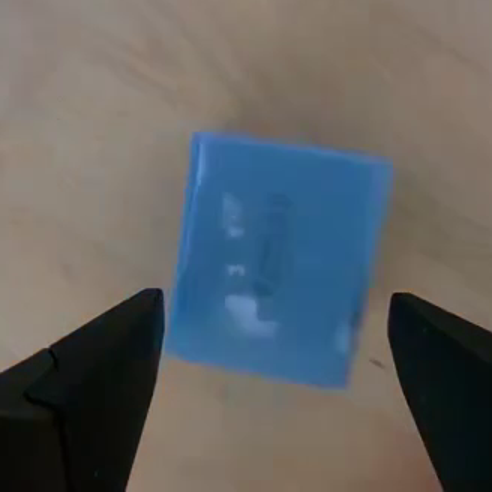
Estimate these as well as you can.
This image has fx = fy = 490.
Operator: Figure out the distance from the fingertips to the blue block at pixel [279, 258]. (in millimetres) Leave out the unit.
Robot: 12
